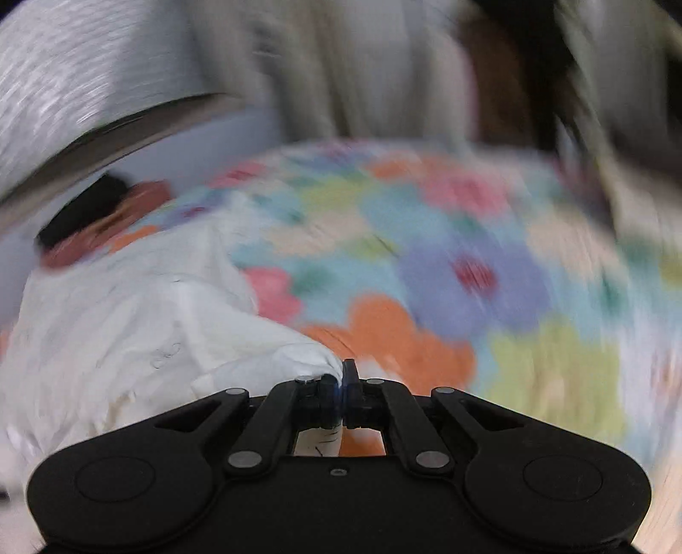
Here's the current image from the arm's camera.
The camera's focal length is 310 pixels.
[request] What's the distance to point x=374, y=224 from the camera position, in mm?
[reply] approximately 405 mm
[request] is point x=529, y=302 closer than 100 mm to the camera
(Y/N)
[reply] N
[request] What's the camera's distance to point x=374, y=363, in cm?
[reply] approximately 22.9 cm
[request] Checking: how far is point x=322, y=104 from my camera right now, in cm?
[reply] approximately 113.3 cm
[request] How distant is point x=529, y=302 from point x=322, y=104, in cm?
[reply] approximately 115.2 cm
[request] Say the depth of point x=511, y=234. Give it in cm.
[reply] approximately 33.8 cm
